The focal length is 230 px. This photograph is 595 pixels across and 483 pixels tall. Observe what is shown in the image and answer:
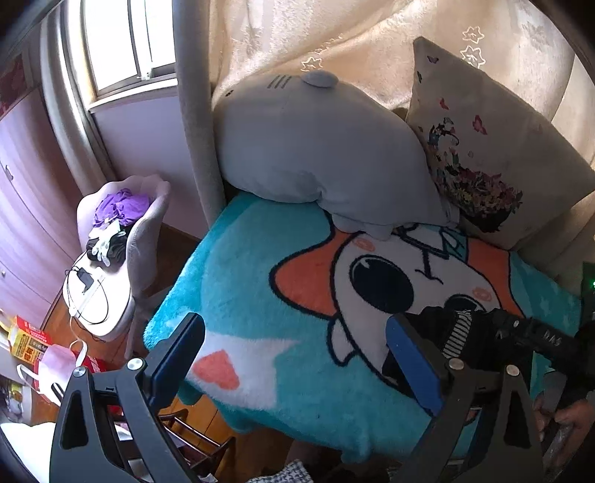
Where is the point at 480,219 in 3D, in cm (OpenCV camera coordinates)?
(31.3, -5.4, 29.0)

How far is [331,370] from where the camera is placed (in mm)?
234

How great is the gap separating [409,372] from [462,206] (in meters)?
0.345

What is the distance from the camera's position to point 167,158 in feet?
2.410

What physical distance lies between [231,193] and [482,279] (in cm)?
49.4

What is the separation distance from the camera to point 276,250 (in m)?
0.329

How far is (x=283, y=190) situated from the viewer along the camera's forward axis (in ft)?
1.132

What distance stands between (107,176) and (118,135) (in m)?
0.408

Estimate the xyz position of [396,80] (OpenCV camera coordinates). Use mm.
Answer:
(161, -274, 262)

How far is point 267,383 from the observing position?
22.4cm

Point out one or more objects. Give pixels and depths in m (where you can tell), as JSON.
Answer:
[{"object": "floral cushion", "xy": [495, 149]}, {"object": "grey plush pillow", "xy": [316, 149], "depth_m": 0.280}]

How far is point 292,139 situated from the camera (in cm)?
28.2

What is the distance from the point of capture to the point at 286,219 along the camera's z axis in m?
0.366

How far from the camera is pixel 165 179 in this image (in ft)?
2.785

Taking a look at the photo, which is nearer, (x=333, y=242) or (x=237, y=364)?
(x=237, y=364)

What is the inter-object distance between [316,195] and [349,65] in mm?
243

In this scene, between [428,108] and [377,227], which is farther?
[377,227]

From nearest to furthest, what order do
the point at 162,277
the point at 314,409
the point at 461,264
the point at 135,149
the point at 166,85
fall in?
the point at 314,409
the point at 461,264
the point at 166,85
the point at 135,149
the point at 162,277
